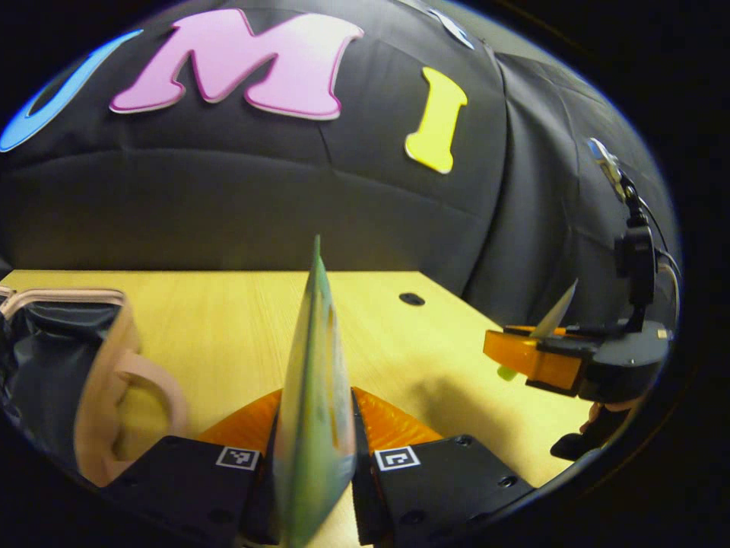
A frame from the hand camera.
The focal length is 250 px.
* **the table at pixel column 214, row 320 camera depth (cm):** 28
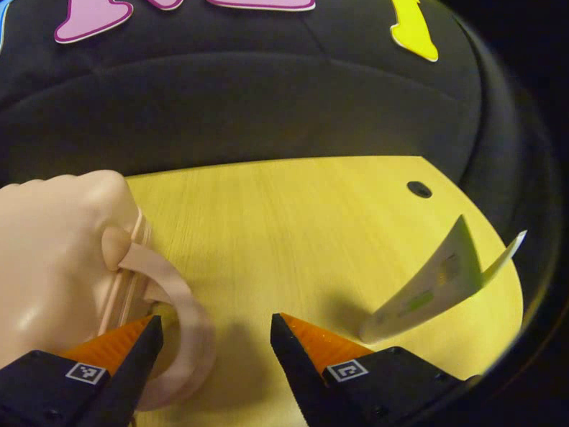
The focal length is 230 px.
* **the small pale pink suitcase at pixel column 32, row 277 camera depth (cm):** 7
